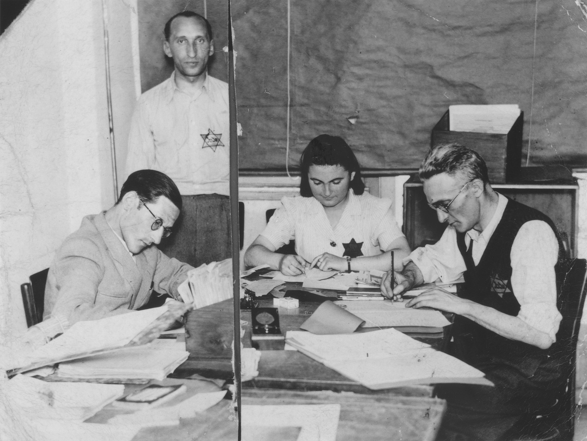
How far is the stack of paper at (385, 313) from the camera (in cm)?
168.6
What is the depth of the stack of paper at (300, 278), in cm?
196.7
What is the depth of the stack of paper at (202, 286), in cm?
181.2
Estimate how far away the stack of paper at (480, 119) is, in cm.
178.8
